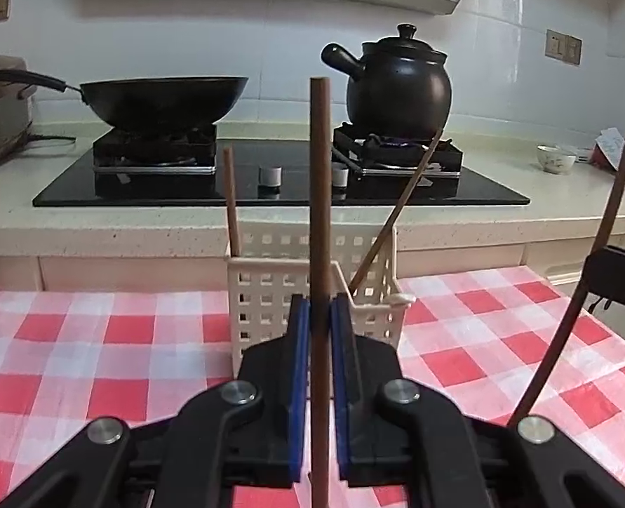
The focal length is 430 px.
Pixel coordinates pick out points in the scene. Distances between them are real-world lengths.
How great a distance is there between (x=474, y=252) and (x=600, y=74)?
1170mm

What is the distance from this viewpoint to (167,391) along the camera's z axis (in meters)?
0.38

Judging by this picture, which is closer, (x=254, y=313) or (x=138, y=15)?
(x=254, y=313)

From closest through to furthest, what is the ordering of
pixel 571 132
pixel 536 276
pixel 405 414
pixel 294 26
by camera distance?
pixel 405 414, pixel 536 276, pixel 294 26, pixel 571 132

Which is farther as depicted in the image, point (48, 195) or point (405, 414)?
point (48, 195)

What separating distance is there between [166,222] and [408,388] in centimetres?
46.8

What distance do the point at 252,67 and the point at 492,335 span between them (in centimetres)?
82.8

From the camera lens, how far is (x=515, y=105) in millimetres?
1195

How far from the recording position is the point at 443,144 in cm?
79.6

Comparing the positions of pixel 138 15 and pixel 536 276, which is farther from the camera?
pixel 138 15

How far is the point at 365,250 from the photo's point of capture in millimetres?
408

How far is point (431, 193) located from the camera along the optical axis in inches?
27.41

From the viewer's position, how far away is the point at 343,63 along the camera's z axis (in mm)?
725

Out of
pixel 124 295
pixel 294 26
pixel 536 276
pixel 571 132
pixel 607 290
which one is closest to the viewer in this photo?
pixel 607 290

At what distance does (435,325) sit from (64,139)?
901mm

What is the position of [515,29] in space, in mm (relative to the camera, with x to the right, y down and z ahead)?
(622, -667, 1086)

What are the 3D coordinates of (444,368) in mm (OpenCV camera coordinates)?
(139, 124, 438)

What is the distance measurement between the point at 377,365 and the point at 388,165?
2.357 feet

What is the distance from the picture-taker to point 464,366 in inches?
17.32

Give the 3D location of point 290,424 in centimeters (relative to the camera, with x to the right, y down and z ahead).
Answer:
(-0.4, 3.3, 7.9)

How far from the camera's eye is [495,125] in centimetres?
120.8

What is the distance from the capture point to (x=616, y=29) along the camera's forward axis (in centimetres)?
110.4

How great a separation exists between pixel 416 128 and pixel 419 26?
46.7cm
